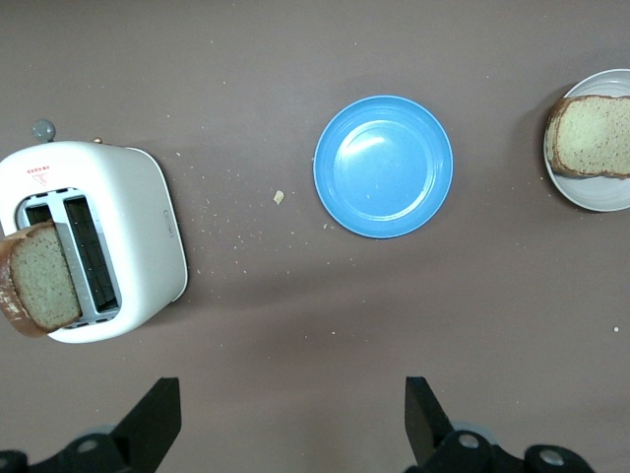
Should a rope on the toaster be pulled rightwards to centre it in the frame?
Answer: yes
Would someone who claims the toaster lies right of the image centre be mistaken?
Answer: yes
